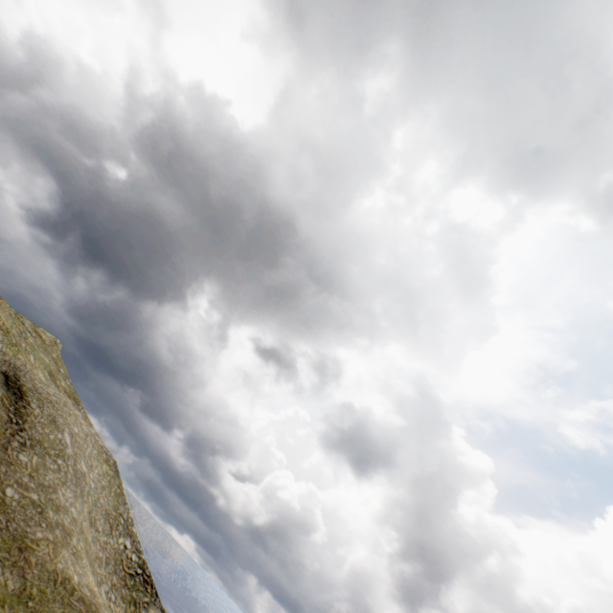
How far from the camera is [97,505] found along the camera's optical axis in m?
34.6

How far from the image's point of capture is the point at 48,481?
2481 cm

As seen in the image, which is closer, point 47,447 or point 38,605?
point 38,605

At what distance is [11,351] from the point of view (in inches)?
1334

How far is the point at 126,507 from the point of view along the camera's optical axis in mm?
42406

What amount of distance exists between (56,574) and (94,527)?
52.0ft

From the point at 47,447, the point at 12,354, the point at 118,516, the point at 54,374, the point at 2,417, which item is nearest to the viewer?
the point at 2,417

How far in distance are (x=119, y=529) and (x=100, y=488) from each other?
6.08 metres

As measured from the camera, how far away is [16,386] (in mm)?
29297

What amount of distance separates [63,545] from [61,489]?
5773 mm

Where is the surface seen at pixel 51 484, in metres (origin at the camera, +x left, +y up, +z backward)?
(20.78, -14.47, -24.95)

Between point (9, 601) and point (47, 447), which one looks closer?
point (9, 601)

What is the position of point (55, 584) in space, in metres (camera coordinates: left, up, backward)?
(15.03, -16.64, -18.33)

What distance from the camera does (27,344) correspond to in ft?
140

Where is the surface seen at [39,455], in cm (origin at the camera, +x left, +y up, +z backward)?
(2234, -1247, -2567)

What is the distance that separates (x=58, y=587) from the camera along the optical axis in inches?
723

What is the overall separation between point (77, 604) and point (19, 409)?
675 inches

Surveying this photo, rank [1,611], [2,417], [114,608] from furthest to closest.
[114,608]
[2,417]
[1,611]

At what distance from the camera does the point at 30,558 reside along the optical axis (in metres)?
18.3

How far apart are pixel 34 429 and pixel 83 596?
1495cm

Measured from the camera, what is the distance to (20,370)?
105 ft

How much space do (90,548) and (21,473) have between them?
11791 mm

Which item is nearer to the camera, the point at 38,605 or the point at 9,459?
the point at 38,605
